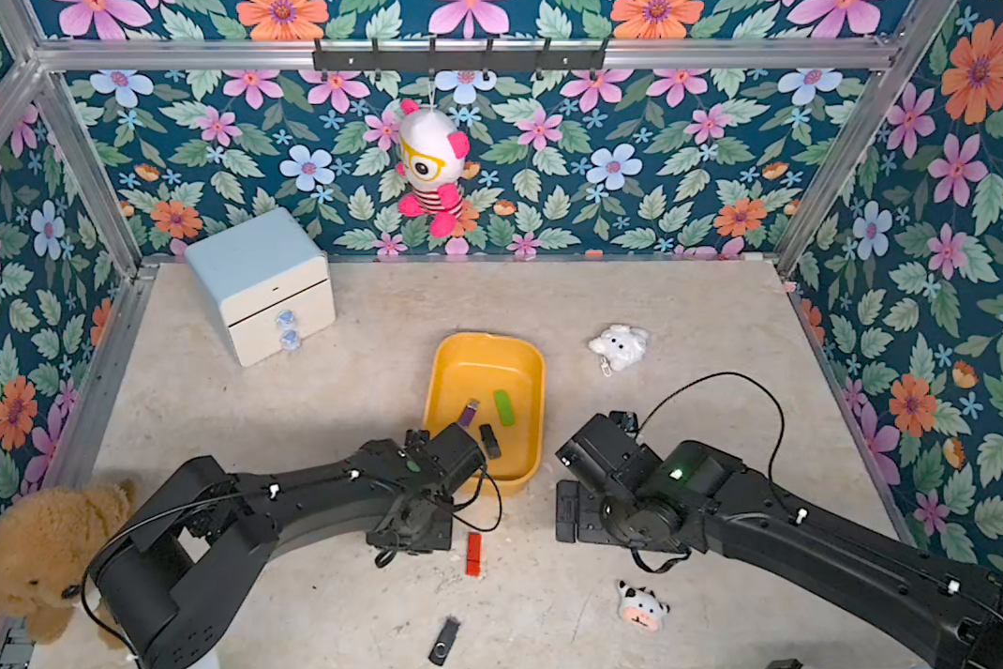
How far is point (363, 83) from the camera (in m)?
1.01
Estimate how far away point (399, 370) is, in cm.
107.6
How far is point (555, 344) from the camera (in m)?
1.10
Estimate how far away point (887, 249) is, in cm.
101.2
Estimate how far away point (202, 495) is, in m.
0.49
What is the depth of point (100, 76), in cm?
99.1
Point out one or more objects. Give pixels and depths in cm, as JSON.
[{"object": "black swivel usb flash drive", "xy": [440, 651], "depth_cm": 81.1}, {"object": "pink white doll toy", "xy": [434, 148], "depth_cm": 98.3}, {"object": "white plush sheep toy", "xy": [621, 348], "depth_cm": 106.5}, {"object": "small cow figurine", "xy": [639, 605], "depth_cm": 82.6}, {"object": "black hook rail", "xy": [375, 59], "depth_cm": 93.6}]
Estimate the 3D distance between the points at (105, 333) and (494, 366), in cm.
67.3
